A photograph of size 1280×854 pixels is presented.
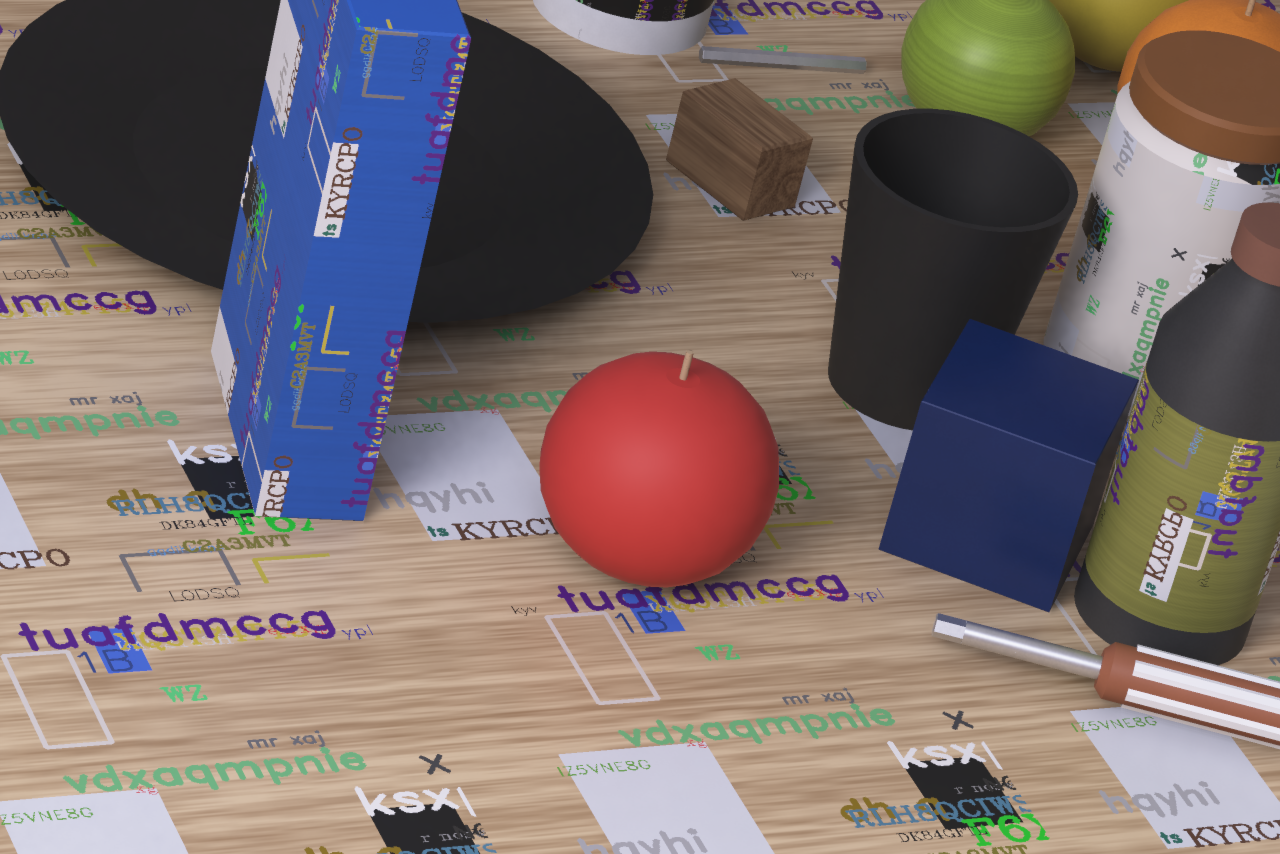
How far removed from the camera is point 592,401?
1.654m

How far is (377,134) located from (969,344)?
0.244m

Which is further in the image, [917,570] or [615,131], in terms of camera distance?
[615,131]

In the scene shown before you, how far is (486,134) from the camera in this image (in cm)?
189.2

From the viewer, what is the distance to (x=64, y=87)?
184.3 centimetres

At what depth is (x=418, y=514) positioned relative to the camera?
1.690 metres

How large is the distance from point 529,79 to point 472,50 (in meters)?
0.026

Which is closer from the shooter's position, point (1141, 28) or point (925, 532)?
point (925, 532)

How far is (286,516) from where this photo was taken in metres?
1.671

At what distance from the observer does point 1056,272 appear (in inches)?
75.10

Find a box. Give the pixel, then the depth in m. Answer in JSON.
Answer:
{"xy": [333, 243], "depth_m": 1.614}

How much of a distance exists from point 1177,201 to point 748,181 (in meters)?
0.178

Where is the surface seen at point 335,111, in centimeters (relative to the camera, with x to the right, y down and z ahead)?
(-9.3, -9.7, 159.2)

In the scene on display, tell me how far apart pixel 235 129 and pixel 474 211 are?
9.2 centimetres

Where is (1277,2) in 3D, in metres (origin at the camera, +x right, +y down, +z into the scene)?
(0.261, -0.174, 2.128)

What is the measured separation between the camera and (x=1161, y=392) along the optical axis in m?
1.669

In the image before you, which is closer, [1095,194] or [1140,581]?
[1140,581]

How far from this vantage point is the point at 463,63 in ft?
5.205

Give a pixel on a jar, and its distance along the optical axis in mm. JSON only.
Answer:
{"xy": [1168, 191], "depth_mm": 1777}
